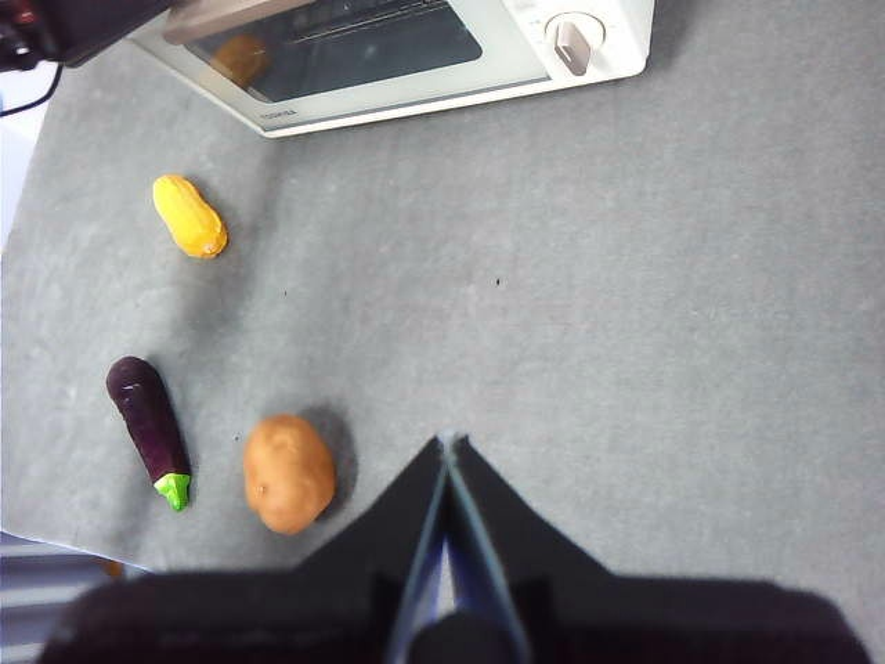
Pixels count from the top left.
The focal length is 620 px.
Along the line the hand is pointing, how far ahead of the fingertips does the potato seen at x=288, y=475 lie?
26.5 cm
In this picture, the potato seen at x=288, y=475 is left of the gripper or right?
left
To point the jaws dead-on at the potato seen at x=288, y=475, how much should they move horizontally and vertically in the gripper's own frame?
11.8 cm to the left, 18.7 cm down
